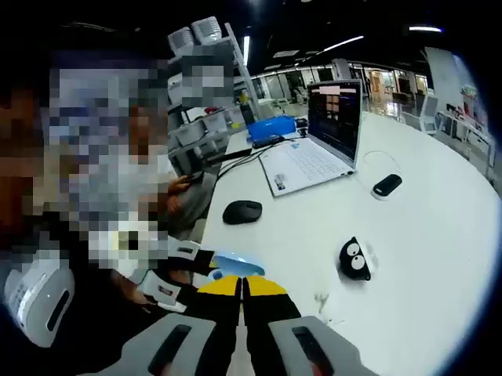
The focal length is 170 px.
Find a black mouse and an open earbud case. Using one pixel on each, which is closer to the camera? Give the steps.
Black mouse: at (241, 211), depth ≈ 38.0 cm
Open earbud case: at (235, 263), depth ≈ 13.3 cm
Depths: 13.3 < 38.0
Answer: open earbud case
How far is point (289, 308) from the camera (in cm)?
6.5
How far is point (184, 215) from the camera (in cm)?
76.7
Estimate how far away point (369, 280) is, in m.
0.178
